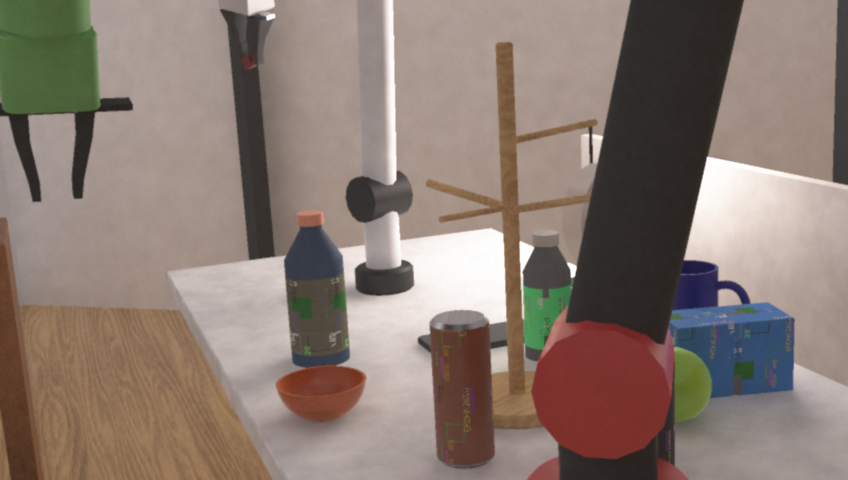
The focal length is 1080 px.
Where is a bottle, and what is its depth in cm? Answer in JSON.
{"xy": [316, 296], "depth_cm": 123.3}
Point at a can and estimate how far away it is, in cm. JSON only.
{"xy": [462, 388], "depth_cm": 94.3}
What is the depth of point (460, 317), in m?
0.955
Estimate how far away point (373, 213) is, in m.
1.511
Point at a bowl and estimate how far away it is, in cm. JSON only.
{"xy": [321, 386], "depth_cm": 114.2}
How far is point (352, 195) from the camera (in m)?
1.538
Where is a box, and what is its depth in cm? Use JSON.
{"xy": [739, 346], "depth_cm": 108.6}
